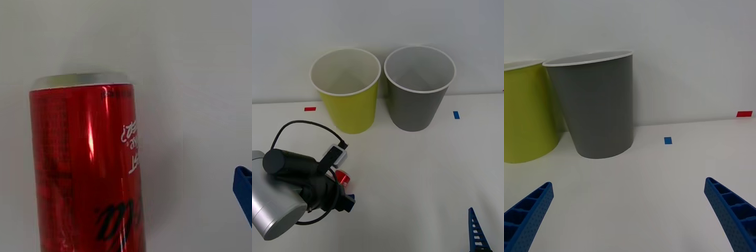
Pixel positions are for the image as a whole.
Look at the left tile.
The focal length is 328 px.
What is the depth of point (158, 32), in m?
0.191
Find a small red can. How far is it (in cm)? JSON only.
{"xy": [86, 192], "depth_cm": 14.2}
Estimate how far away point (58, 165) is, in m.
0.145
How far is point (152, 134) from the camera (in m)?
0.189
